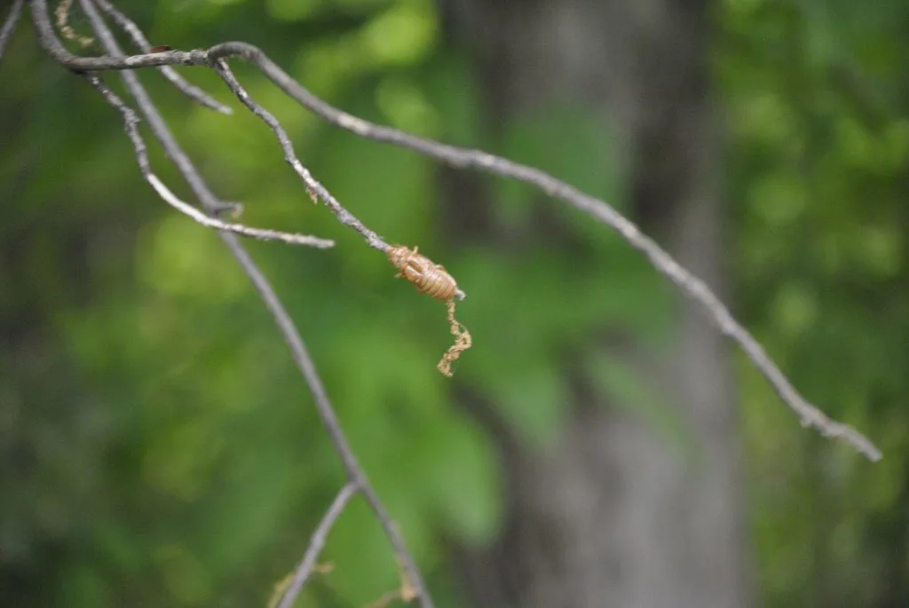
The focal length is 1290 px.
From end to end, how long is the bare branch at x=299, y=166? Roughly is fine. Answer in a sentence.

It's about 0.09 m long.

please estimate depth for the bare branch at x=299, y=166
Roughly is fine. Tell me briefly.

Somewhere near 0.34 m.

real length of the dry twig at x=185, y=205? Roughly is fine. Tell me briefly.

0.08 m end to end.

